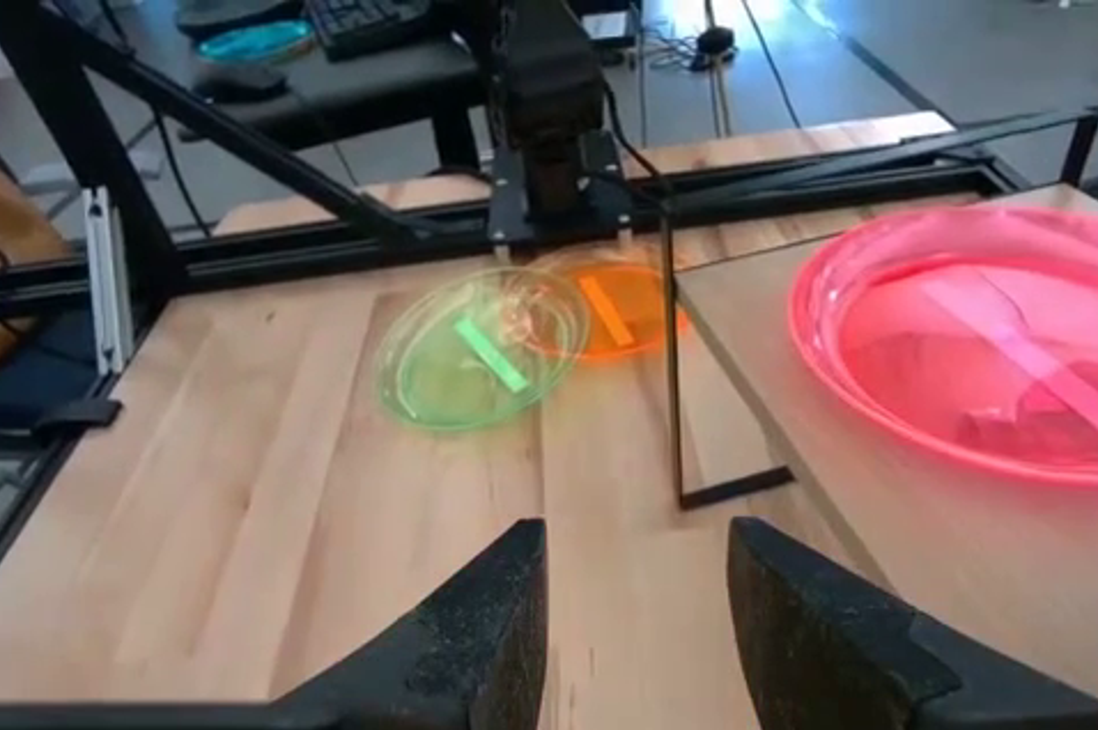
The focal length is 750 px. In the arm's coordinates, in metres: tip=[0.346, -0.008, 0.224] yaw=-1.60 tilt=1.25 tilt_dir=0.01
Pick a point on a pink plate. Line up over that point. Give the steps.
Pink plate: pixel (1044, 340)
Where the gripper would land: below the image
Offset right in the image ≈ 0.149 m
Offset up in the image ≈ 0.151 m
Image right, in the arm's axes = (cos(yaw), sin(yaw)) = (cos(-1.60), sin(-1.60)) = (-0.029, -1.000)
Image up, in the arm's axes = (-sin(yaw), cos(yaw)) = (1.000, -0.029)
Move = offset right × image right + offset up × image up = 0.149 × (-0.029, -1.000) + 0.151 × (1.000, -0.029) = (0.147, -0.153) m
New position = tip + move = (0.346, -0.008) + (0.147, -0.153) = (0.493, -0.161) m
Length of the move = √(0.147² + (-0.153)²) = 0.212 m
Lined up before the move (within 0.02 m)? 0.212 ≥ 0.02, so no
